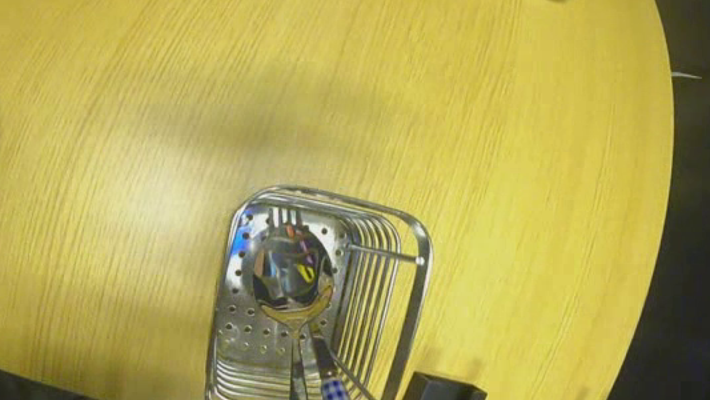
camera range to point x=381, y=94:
27.0 centimetres
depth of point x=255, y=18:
25.5 centimetres
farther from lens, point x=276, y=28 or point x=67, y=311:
Point x=276, y=28
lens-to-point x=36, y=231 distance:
20.6 centimetres
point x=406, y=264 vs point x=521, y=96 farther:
Point x=521, y=96
